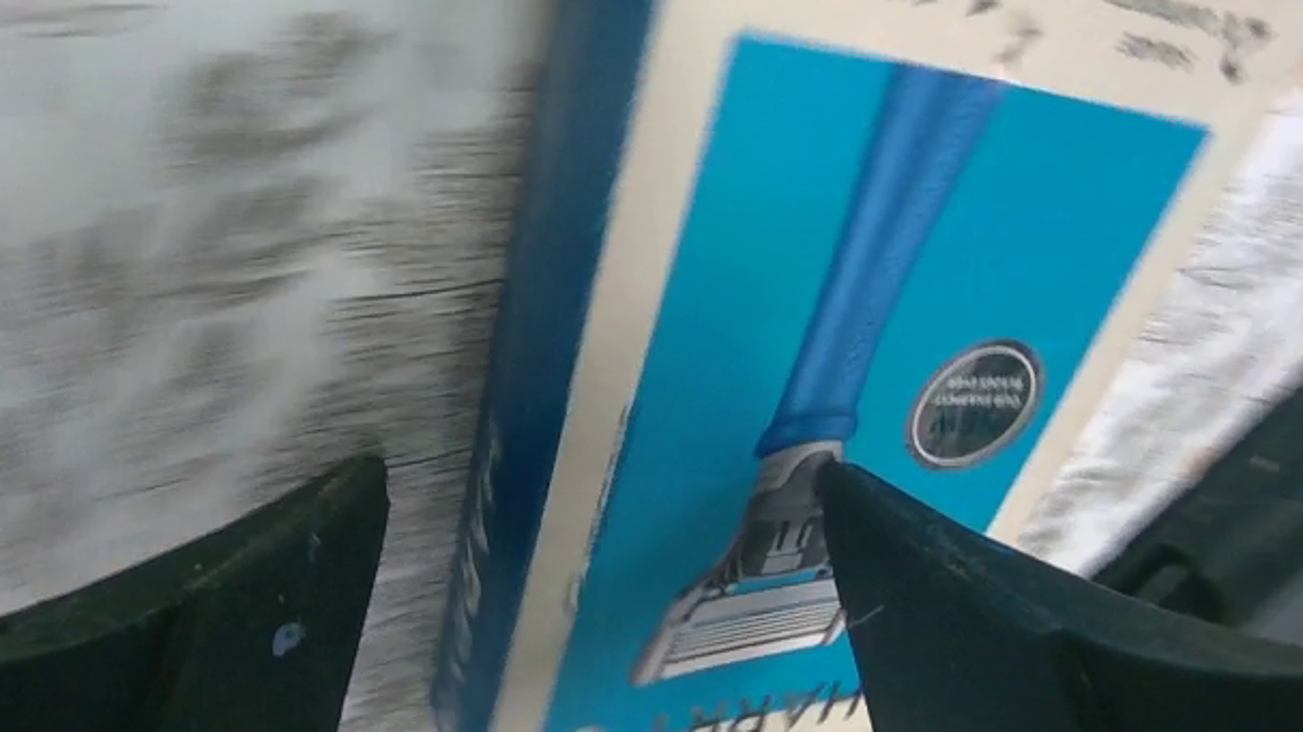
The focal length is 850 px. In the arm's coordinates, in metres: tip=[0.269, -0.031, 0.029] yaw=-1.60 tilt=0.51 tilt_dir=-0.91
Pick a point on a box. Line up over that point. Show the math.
Box: pixel (891, 134)
Where the gripper would land: (602, 480)
Gap right in the image ≈ 0.035 m
Gap up in the image ≈ 0.062 m
Image right, in the arm's axes = (cos(yaw), sin(yaw)) = (cos(-1.60), sin(-1.60)) = (-0.029, -1.000)
Image up, in the arm's axes = (-sin(yaw), cos(yaw)) = (1.000, -0.029)
Move = gap right * image right + gap up * image up = 0.035 * (-0.029, -1.000) + 0.062 * (1.000, -0.029) = (0.061, -0.037) m
Target = tip + move = (0.269, -0.031) + (0.061, -0.037) = (0.330, -0.068) m
Distance to move = sqrt(0.061^2 + (-0.037)^2) = 0.071 m
Lined up before the move (within 0.02 m)? 0.071 >= 0.02, so no
